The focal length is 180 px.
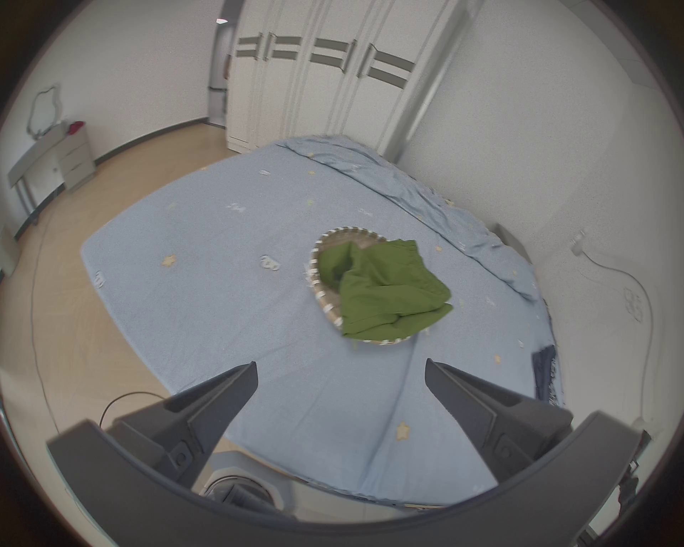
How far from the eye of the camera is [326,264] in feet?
1.167

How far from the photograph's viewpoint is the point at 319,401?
27.5cm

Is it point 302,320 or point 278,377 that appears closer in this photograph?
point 278,377

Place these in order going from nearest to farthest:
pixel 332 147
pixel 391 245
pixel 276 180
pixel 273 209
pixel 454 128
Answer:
1. pixel 391 245
2. pixel 273 209
3. pixel 276 180
4. pixel 332 147
5. pixel 454 128

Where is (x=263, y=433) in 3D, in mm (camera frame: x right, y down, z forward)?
(-122, 250, 220)

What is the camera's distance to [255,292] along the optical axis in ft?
1.165

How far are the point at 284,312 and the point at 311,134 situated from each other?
1.440m

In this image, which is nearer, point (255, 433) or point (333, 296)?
point (255, 433)

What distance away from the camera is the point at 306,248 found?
0.466 meters

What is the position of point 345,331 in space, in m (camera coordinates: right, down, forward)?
(0.005, 0.083, 0.260)

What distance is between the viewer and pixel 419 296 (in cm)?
32.6

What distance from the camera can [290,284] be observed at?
390 mm

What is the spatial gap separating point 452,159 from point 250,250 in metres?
1.760

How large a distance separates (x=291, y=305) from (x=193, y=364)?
8.37 inches

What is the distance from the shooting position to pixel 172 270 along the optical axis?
31.3cm

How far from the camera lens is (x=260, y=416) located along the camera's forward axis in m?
0.234

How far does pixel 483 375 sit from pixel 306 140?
1.305 meters

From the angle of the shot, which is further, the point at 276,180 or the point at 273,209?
the point at 276,180

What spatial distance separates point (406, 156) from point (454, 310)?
5.054 ft

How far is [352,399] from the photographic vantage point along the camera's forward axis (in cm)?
29.2

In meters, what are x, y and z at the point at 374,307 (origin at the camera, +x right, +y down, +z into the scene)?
(0.051, 0.052, 0.284)

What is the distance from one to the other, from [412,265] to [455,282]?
0.324 meters

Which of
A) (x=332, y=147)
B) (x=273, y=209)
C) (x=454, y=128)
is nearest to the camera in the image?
(x=273, y=209)
